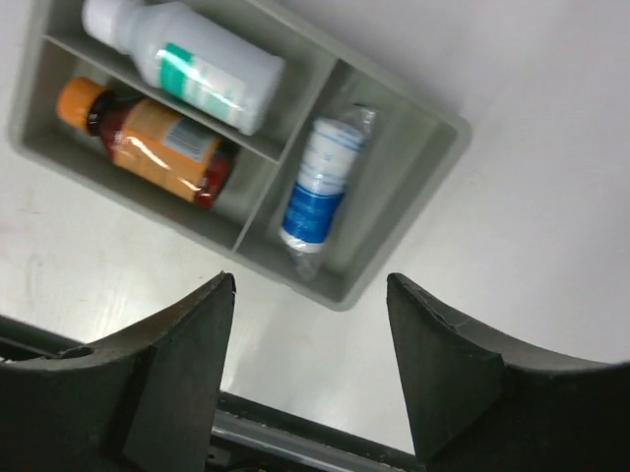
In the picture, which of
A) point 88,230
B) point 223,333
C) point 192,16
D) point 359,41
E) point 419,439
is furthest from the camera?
point 88,230

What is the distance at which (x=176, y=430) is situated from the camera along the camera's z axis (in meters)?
0.087

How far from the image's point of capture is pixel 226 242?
249 millimetres

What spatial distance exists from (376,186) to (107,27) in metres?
0.177

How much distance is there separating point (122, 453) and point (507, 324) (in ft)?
0.985

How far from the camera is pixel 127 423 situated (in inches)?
2.52

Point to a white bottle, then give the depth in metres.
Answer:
(188, 64), 0.191 metres

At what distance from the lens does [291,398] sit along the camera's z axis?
1.128 ft

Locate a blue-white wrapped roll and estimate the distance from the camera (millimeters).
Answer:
(320,188), 226 millimeters

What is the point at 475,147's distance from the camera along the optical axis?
0.246 meters

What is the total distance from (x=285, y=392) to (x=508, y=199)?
0.242 meters

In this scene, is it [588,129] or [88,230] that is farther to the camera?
[88,230]

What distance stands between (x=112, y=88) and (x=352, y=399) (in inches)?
11.96

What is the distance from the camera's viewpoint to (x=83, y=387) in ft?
0.169

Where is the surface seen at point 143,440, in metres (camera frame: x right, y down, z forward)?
(-0.032, 0.038, 0.071)

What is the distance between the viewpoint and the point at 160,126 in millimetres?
211

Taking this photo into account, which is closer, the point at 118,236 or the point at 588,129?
the point at 588,129

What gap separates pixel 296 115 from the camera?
0.242m

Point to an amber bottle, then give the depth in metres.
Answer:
(149, 143), 0.209 metres

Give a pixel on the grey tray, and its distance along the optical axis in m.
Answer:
[389,188], 0.260 m

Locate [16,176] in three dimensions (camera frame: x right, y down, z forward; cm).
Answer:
(-21.0, -4.3, 26.7)
